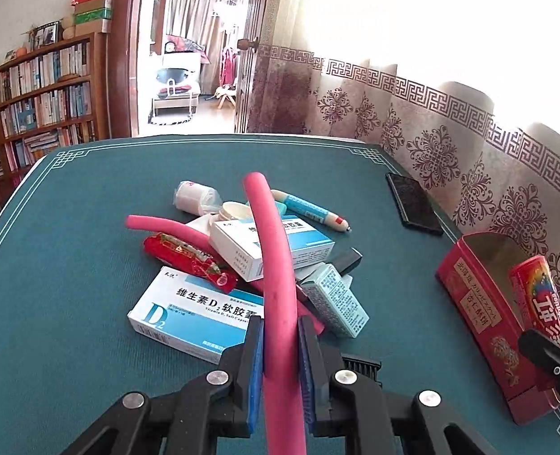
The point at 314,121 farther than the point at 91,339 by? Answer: That's about 613 mm.
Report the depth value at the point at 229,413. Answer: I'd estimate 60 mm.
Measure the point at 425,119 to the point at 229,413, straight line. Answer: Somewhere around 623 mm.
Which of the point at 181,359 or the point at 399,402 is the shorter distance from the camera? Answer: The point at 399,402, by the look of it.
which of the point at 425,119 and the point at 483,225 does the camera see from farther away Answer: It would be the point at 425,119.
